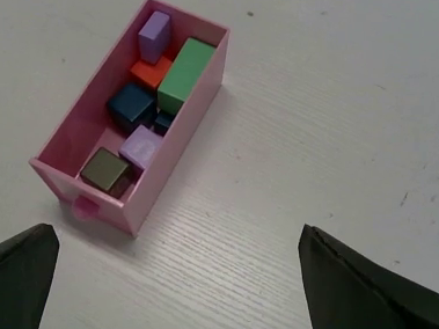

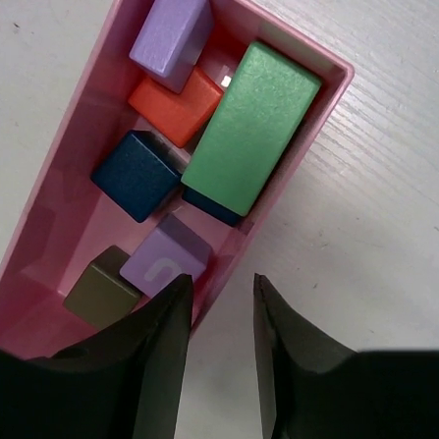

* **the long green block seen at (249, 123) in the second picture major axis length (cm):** 7.5
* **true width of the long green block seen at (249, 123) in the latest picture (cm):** 3.0
